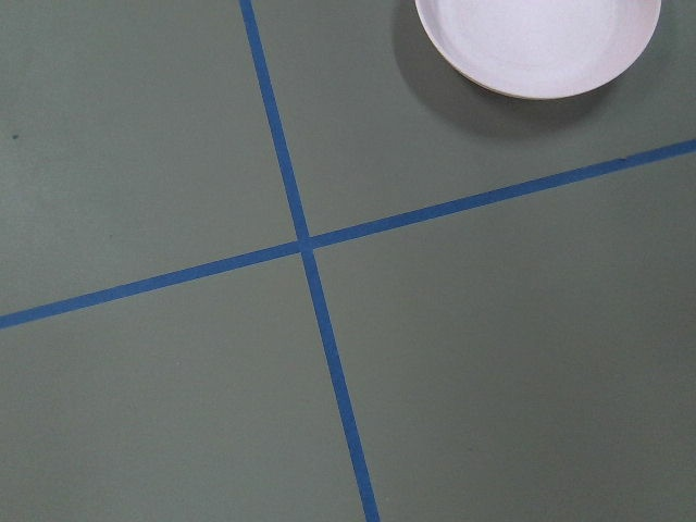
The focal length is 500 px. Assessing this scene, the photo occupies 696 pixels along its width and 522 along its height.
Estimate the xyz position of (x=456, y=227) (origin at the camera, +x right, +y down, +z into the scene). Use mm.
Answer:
(86, -28, 403)

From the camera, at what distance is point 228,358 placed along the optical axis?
15.49 inches

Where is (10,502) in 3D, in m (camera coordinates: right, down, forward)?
(-0.258, 0.184, 0.383)

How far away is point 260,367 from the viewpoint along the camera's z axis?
0.39 m

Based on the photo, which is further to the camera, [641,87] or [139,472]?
[641,87]

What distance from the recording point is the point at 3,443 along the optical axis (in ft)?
1.28

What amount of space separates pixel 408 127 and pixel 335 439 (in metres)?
0.25

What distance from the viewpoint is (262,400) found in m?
0.39

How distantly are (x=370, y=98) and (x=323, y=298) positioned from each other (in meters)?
0.17

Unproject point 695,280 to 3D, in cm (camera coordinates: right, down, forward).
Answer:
(27.1, 1.3, 39.2)

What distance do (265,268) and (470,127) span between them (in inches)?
7.94

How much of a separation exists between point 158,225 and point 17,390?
168 mm

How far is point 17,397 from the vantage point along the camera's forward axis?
1.291 feet

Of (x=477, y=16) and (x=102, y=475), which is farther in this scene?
(x=477, y=16)

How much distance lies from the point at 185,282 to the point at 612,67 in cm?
37.7

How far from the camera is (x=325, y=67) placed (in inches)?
16.65

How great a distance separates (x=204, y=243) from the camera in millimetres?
406

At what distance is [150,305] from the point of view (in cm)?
40.1

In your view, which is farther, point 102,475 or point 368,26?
point 368,26

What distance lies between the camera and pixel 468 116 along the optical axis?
414mm

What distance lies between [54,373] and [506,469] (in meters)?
0.35
